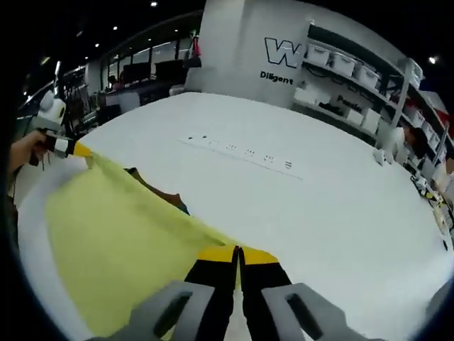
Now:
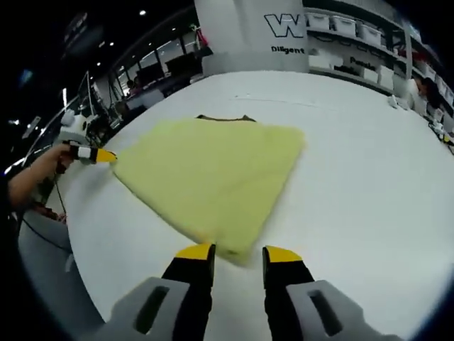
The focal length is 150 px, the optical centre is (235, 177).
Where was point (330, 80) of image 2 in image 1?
[313, 123]
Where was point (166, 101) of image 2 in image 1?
[124, 117]
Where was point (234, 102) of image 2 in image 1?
[183, 147]
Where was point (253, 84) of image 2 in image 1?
[220, 118]
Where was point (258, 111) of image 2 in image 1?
[204, 174]
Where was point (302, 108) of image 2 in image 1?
[268, 177]
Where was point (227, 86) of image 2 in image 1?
[191, 113]
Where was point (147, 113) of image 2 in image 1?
[102, 128]
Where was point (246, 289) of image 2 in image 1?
out of view
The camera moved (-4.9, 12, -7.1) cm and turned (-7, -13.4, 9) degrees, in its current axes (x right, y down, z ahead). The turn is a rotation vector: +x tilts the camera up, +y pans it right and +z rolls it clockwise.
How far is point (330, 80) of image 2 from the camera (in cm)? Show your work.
In image 1: (313, 123)
Lens distortion: too large to triangulate
Depth by eye ≈ 53.9 cm
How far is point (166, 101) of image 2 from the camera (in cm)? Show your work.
In image 1: (124, 117)
Lens distortion: too large to triangulate
Depth by eye ≈ 59.2 cm
